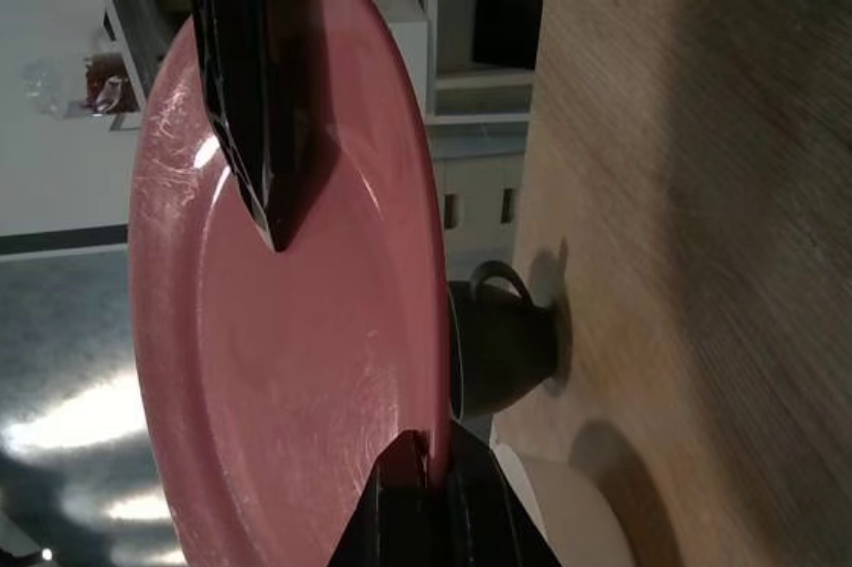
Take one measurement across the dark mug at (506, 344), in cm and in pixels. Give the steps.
Actual span ≈ 8.5 cm
Opposite edges: (505, 264), (507, 407)
Span in pixels = √((507 − 505)² + (407 − 264)²) = 143 px
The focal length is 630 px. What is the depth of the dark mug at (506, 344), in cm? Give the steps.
Distance = focal length × actual span / span in pixels = 630 × 8.5 / 143 = 37.4 cm
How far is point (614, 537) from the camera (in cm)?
28.1
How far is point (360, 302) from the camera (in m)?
0.134
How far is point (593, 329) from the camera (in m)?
0.336
